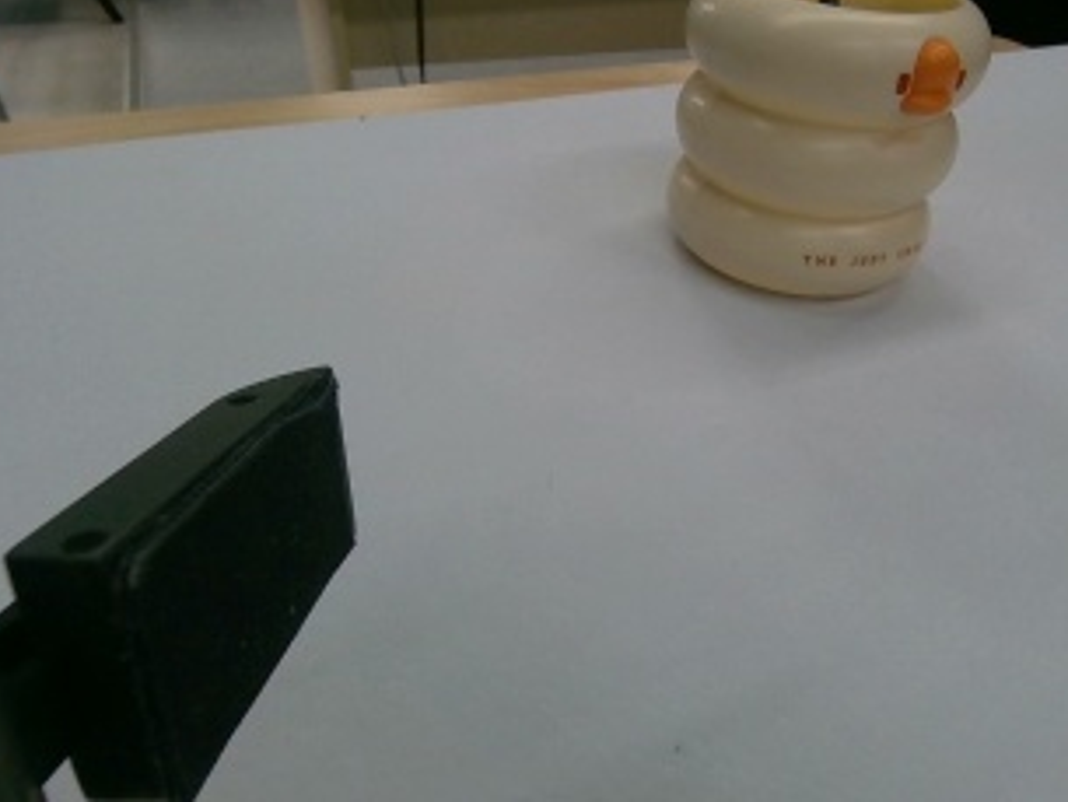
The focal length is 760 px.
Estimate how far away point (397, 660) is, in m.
0.162
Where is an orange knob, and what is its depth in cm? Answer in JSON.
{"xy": [929, 75], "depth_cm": 22.4}
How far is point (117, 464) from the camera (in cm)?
19.9
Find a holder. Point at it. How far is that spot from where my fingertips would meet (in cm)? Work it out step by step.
Where the fingertips would meet: at (713, 425), depth ≈ 11.2 cm
Holder: at (821, 134), depth ≈ 24.1 cm
Ahead = object depth - fingertip depth = 24.1 - 11.2 = 12.9 cm
Right of the fingertips ≈ 4.7 cm
Down from the fingertips ≈ -8.5 cm
Straight-line distance = sqrt(ahead^2 + right^2 + down^2) = sqrt(12.9^2 + 4.7^2 + (-8.5)^2) = 16.1 cm
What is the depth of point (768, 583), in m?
0.183
